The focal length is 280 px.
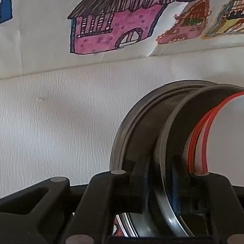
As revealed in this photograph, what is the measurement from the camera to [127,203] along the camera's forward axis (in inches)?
4.05

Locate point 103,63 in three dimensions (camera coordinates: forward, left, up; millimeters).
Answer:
(234, 17, 50)

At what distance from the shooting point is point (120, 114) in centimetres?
21.6

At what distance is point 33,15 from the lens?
0.161 m

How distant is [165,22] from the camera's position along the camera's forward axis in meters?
0.218

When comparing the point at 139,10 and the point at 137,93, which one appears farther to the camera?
the point at 137,93

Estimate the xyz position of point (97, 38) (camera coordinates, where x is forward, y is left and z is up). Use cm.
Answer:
(20.6, 2.0, 6.4)

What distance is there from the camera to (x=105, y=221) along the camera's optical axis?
0.239 feet

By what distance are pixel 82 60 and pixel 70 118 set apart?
0.176 feet

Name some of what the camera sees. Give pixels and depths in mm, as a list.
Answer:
- steel bowl (176, 115): 149 mm

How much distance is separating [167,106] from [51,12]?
10.0cm

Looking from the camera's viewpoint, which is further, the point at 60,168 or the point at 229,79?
the point at 229,79

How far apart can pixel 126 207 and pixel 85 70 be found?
146 millimetres

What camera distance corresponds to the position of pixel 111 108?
0.216 meters

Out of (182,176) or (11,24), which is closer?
(182,176)

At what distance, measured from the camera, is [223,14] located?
0.768 feet

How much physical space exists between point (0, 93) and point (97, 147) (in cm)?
8.3

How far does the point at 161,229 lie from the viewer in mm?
134
